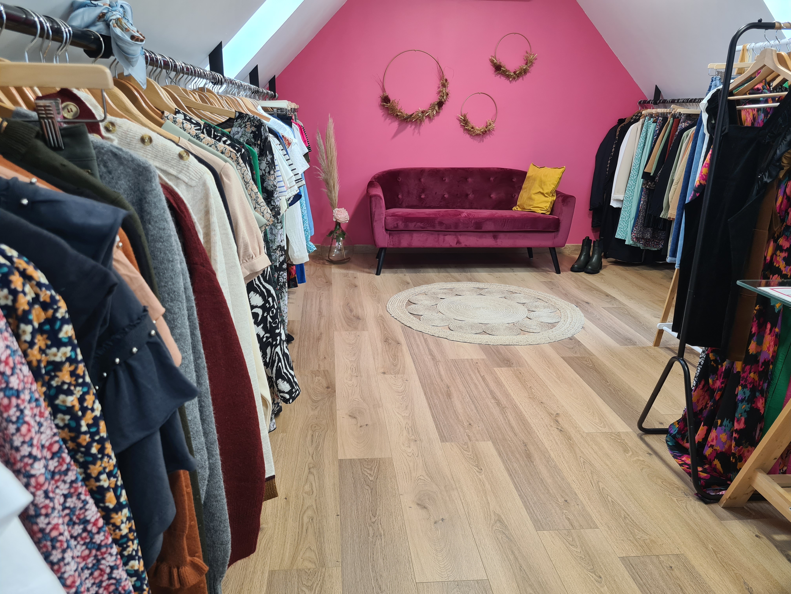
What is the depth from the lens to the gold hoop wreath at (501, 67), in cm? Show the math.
Opposite edges: (524, 35), (501, 74)
Physical span across the view ≈ 37.1 cm
Span in the image = √((524 - 501)² + (74 - 35)²) = 45 px
Focal length ≈ 590 px
Depth = focal length · physical span / span in the image = 590 · 37.1 / 45 = 486.4 cm
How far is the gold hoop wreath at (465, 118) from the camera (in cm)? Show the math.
Opposite edges: (477, 92), (477, 136)
Physical span across the view ≈ 36.3 cm
Span in the image = 136 - 92 = 44 px
Depth = focal length · physical span / span in the image = 590 · 36.3 / 44 = 486.8 cm
